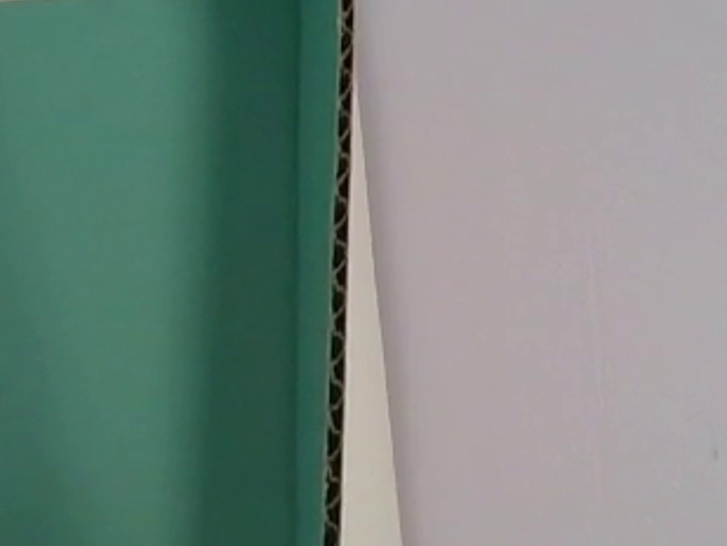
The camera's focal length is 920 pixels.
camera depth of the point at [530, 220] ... 19.6 inches
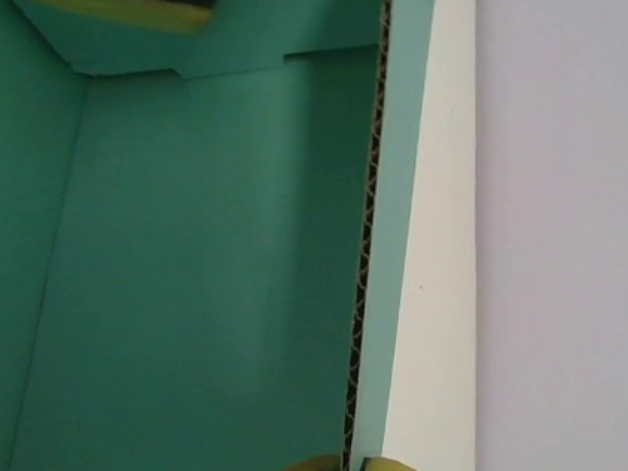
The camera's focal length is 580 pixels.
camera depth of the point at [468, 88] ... 17.9 inches
